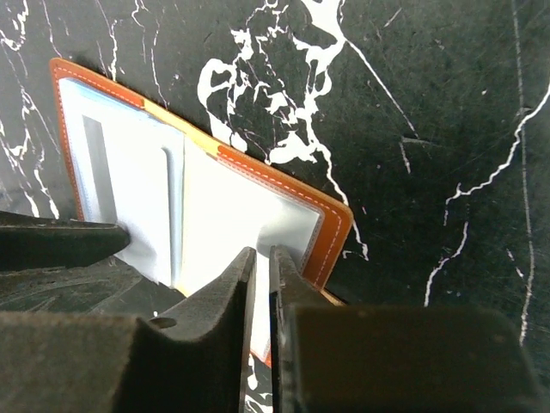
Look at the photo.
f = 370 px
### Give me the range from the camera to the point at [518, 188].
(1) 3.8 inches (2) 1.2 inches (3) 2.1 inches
1

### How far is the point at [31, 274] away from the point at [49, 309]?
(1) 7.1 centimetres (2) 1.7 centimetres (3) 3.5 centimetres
2

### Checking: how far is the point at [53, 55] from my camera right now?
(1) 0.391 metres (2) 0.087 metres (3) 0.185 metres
3

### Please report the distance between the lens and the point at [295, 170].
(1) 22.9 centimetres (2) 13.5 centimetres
2

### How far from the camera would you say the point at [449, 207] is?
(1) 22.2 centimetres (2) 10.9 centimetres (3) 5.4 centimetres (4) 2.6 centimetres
2

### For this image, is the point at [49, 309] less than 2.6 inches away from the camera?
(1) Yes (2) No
2

